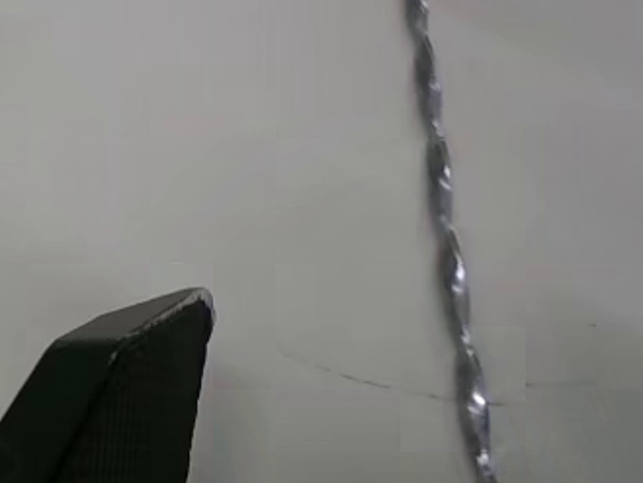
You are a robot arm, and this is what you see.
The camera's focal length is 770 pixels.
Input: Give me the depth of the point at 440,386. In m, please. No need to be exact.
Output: 0.12 m.
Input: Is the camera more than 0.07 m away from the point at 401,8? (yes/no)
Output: Yes.
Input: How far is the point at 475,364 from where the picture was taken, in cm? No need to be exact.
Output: 13 cm.
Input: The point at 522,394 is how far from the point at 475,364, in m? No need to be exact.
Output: 0.01 m.
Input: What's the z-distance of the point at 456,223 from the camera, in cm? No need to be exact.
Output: 14 cm.
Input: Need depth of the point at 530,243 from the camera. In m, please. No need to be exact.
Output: 0.13 m.
